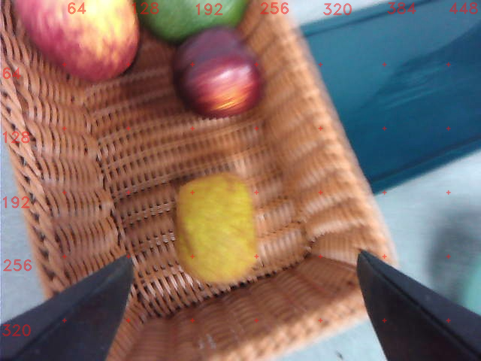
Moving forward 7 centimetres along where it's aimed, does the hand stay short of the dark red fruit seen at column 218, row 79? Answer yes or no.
Yes
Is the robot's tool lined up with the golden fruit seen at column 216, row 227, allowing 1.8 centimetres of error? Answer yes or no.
No
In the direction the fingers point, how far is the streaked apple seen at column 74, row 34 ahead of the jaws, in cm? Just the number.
12
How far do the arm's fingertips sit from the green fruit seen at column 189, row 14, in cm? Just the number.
19
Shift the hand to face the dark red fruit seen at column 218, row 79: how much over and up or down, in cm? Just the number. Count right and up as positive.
-2, +5
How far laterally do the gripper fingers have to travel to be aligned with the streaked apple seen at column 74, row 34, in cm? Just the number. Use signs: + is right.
-11
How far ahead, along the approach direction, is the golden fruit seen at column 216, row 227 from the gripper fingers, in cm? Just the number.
8
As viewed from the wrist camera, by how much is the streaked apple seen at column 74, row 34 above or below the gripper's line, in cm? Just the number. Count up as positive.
+8
